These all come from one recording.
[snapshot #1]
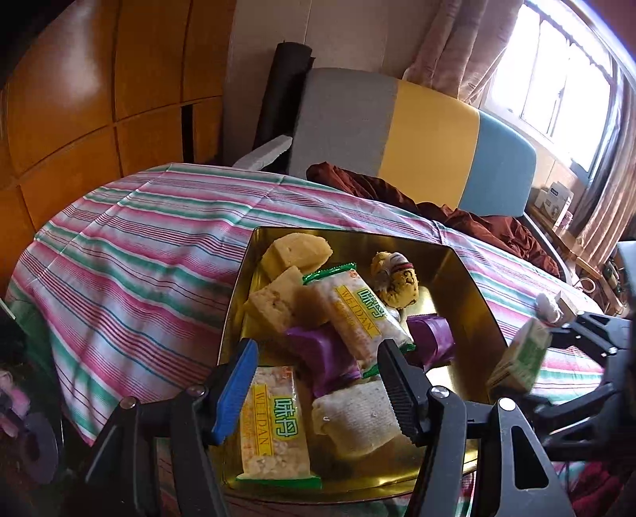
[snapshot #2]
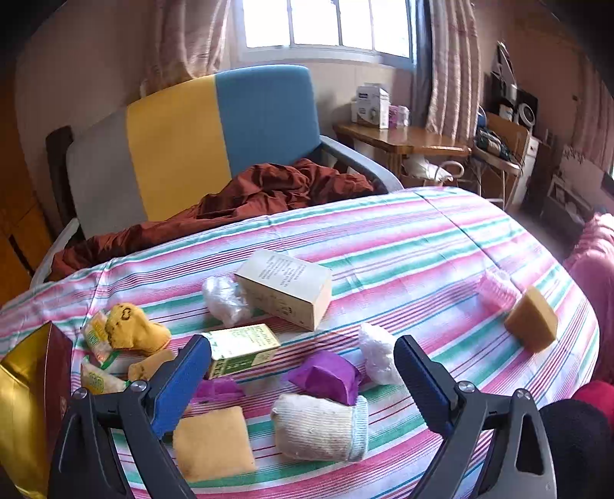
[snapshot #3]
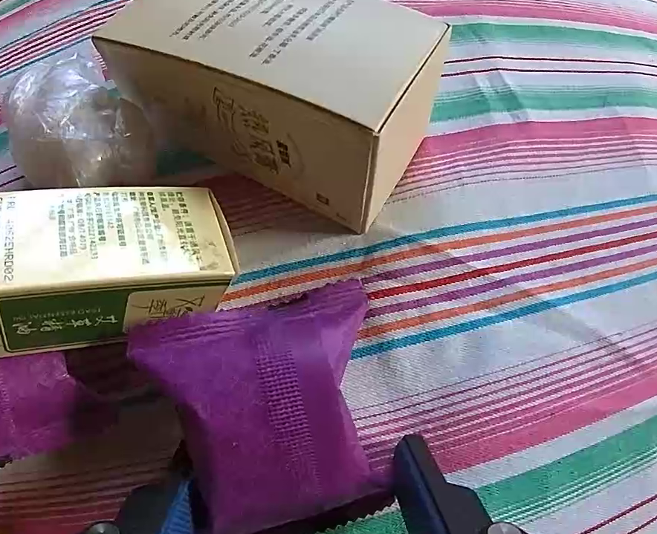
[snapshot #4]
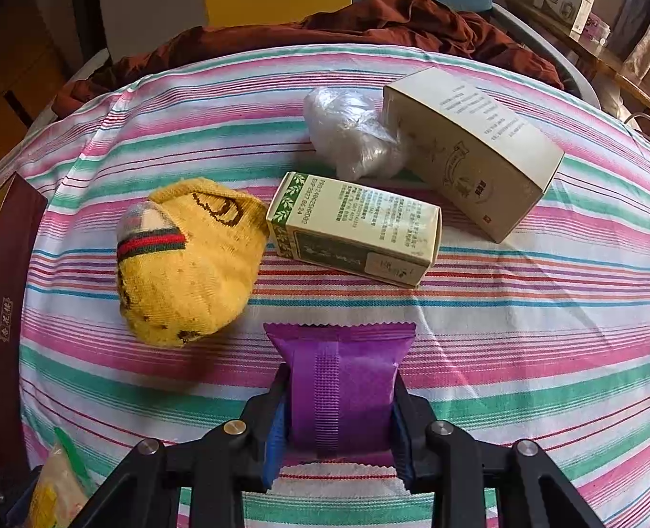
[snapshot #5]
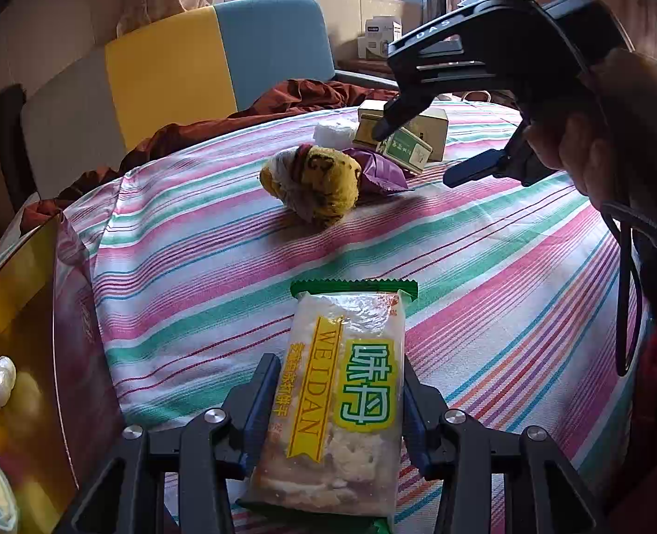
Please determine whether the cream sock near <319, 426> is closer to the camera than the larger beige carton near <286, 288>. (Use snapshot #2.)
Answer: Yep
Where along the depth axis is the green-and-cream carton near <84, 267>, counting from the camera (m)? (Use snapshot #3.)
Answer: Around 0.089 metres
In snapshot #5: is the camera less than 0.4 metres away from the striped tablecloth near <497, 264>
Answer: Yep
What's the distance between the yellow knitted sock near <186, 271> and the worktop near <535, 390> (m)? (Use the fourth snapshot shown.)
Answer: Around 0.165 metres
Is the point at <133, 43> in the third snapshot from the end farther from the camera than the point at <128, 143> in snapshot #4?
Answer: Nope
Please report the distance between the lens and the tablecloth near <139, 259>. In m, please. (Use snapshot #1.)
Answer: Around 0.286 metres
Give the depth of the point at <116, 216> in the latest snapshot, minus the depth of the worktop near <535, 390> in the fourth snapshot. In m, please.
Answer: 0.134 metres
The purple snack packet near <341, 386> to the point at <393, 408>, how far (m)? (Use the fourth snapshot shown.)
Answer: Around 0.019 metres
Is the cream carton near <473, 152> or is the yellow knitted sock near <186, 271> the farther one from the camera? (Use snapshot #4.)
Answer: The cream carton
